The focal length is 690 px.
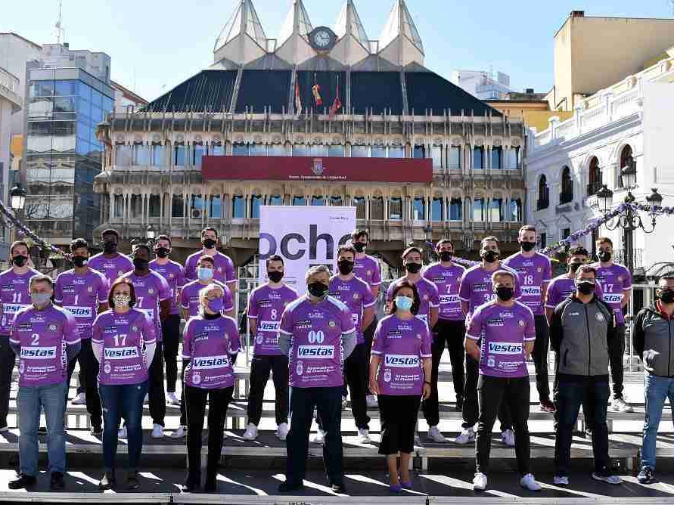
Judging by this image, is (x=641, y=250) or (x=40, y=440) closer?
(x=40, y=440)

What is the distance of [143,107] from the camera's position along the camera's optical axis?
1941 inches

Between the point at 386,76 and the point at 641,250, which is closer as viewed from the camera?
the point at 641,250

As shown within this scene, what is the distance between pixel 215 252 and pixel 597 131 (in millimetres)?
30340

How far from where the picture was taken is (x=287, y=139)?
46.7 meters

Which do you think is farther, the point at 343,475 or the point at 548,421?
the point at 548,421

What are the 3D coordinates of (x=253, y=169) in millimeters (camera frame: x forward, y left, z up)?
(45154, 5504, 5432)

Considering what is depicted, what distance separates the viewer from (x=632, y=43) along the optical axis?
158 feet

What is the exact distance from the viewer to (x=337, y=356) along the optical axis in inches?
285

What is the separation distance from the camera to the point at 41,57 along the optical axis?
62.3m

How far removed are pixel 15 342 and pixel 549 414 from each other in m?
6.59

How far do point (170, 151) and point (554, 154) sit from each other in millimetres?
25026

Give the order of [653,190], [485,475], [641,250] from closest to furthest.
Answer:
[485,475], [653,190], [641,250]

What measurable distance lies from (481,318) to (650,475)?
8.74 feet

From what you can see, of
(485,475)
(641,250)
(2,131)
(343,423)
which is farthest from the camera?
(2,131)

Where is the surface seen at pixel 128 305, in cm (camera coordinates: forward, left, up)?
(754, 227, -58)

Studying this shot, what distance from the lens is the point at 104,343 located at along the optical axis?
24.4 feet

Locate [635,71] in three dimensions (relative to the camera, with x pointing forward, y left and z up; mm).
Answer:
(48283, -21018, 12777)

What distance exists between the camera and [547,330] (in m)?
9.29

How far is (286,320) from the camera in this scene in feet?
23.9

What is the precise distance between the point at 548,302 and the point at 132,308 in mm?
5320

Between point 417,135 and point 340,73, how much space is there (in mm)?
10613

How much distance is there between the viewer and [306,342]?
7211mm
